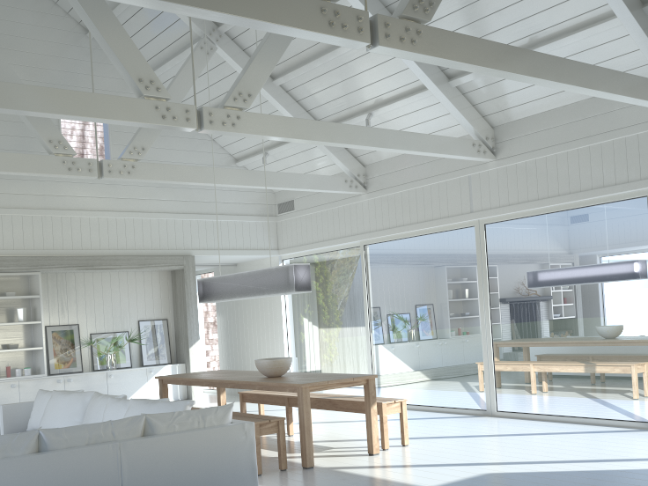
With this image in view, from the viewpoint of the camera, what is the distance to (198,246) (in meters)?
12.1

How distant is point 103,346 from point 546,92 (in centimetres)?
696

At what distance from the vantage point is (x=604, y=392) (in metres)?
8.31

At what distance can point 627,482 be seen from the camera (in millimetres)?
5633

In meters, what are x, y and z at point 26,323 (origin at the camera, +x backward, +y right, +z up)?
(-10.35, -4.05, -1.09)

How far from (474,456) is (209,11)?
14.8ft

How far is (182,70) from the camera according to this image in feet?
31.6

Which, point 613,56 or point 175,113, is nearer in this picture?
point 175,113

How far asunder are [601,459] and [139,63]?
16.9 feet

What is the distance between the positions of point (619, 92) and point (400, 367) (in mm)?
5065

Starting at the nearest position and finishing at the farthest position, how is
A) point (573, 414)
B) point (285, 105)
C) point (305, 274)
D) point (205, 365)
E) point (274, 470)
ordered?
point (274, 470), point (305, 274), point (573, 414), point (285, 105), point (205, 365)

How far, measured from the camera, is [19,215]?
1042 cm

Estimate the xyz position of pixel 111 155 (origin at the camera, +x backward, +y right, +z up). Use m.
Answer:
(-11.37, -3.11, 1.27)

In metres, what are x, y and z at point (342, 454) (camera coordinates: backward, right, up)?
(-7.37, 0.19, -2.04)

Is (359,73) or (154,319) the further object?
(154,319)

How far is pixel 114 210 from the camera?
445 inches

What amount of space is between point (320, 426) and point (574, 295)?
3338mm

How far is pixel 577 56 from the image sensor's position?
321 inches

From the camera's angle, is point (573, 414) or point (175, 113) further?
point (573, 414)

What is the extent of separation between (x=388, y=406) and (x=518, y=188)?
10.5 ft

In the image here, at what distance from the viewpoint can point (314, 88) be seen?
1032 cm

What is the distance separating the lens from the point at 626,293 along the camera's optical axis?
816cm

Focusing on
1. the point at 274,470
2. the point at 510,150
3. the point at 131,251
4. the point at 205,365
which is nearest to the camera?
the point at 274,470
